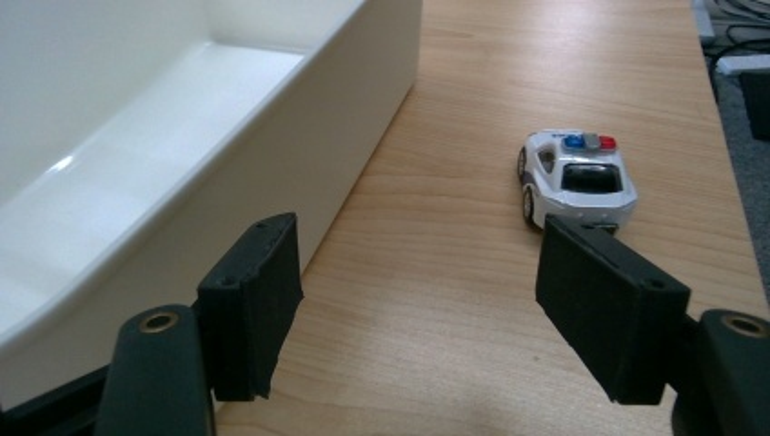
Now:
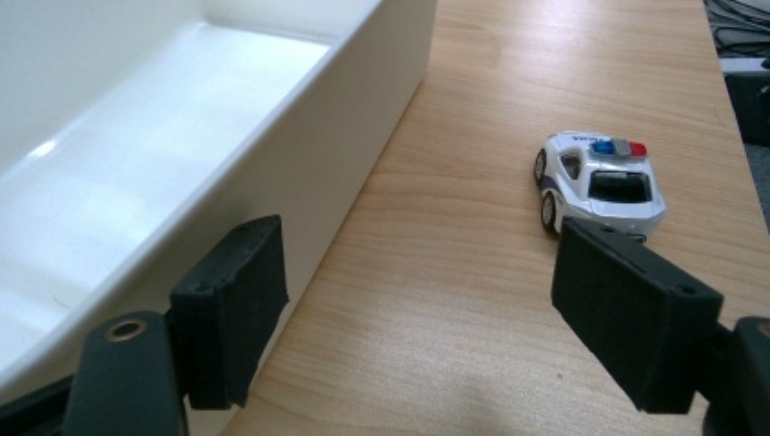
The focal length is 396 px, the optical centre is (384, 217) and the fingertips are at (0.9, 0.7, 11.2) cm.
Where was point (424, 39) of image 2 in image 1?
[411, 43]
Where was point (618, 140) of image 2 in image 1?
[589, 135]
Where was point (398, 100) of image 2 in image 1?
[387, 105]
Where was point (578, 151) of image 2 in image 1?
[552, 147]
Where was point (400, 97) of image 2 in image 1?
[389, 101]
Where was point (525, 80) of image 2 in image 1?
[512, 84]
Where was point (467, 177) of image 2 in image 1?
[453, 176]
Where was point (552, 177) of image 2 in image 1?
[531, 172]
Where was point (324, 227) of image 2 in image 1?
[313, 224]
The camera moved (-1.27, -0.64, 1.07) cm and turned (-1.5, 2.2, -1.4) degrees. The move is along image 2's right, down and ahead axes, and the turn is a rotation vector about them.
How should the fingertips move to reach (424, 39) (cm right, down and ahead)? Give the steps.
Match in image 1: (411, 43)
Lens distortion: small
Corrected for the turn = (411, 43) rotated by (1.5, -2.2, 1.4) degrees = (400, 31)
Disparity in x = 400 - 424 = -24 px
Pixels from centre = 400 - 384 = 16 px
Depth = (focal length · move right - pixels from centre · move ahead) / disparity = (396 · (-1.27) - 16 · 1.07) / (-24) = (-502.92 - 17.12) / (-24) = -520.04 / (-24) = 21.7 cm
Right of the camera = (x - centre x) · depth / focal length = (424 - 384) · 21.7 / 396 = 2.2 cm
Down from the camera = (y - centre y) · depth / focal length = (39 - 217) · 21.7 / 396 = -9.8 cm
From the fingertips = (right, down, depth) - fingertips = (2.2, -9.8, 21.7) - (0.9, 0.7, 11.2) = (1.3, -10.5, 10.5) cm
Between the fingers? no
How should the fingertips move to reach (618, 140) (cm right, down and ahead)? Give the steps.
Match in image 1: (589, 135)
Lens distortion: small
Corrected for the turn = (589, 135) rotated by (1.5, -2.2, 1.4) degrees = (573, 131)
Disparity in x = 573 - 618 = -45 px
Pixels from centre = 573 - 384 = 189 px
Depth = (focal length · move right - pixels from centre · move ahead) / disparity = (396 · (-1.27) - 189 · 1.07) / (-45) = (-502.92 - 202.23) / (-45) = -705.15 / (-45) = 15.7 cm
Right of the camera = (x - centre x) · depth / focal length = (618 - 384) · 15.7 / 396 = 9.3 cm
Down from the camera = (y - centre y) · depth / focal length = (140 - 217) · 15.7 / 396 = -3.1 cm
From the fingertips = (right, down, depth) - fingertips = (9.3, -3.1, 15.7) - (0.9, 0.7, 11.2) = (8.4, -3.8, 4.5) cm
Between the fingers? no
